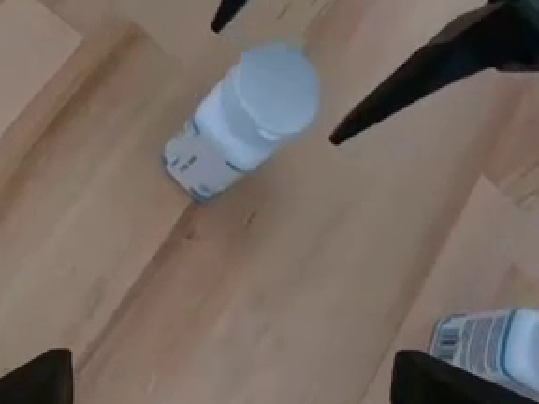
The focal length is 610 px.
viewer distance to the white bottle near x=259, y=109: 0.240 metres.
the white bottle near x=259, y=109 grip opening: 0.037 metres.
